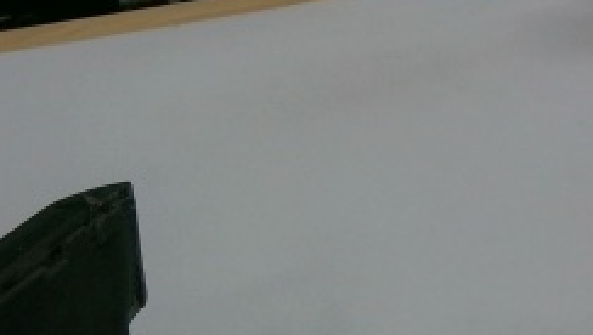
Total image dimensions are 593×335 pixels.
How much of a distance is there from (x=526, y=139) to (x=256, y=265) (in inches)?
6.41

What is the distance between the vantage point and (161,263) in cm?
22.1

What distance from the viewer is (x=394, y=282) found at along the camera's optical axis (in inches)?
8.05

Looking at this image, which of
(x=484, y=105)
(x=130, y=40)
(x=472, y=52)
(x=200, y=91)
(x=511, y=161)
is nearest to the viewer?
(x=511, y=161)

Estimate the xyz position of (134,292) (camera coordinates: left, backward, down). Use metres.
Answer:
(0.026, -0.087, 0.020)

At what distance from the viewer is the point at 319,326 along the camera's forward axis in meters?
0.191

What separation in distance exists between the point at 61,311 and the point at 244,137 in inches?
8.81

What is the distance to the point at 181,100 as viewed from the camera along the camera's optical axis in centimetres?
32.4

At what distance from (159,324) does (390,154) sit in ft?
0.458

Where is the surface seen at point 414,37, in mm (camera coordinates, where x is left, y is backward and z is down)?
(-87, -382, -95)

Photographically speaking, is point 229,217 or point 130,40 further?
point 130,40

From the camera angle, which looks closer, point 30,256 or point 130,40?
point 30,256

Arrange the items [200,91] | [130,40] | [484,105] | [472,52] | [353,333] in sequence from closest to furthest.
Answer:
[353,333] → [484,105] → [200,91] → [472,52] → [130,40]

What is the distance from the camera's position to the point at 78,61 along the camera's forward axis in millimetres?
370

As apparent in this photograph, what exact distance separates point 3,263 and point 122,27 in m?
0.418

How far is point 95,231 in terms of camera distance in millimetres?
77

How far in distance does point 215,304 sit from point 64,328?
0.136 metres

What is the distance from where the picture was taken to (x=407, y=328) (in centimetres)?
18.7

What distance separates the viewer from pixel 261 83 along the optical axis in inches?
13.25

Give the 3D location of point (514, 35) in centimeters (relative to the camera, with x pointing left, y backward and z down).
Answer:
(-16.1, -37.9, -9.8)

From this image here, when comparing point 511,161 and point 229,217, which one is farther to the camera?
point 511,161

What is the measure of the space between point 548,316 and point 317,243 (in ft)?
0.314

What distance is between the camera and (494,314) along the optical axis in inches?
7.46
